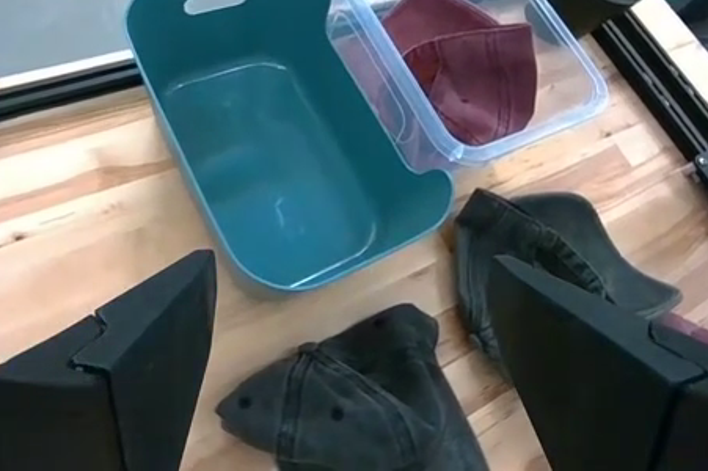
Operator: By how much should the gripper move forward to bring its tips level with the hat at pixel 347,408? Use centimetres. A rough figure will do.
Robot: About 18 cm
Operator: Which direction along the image's vertical axis must the gripper shift to point at the hat at pixel 347,408?
Robot: Down
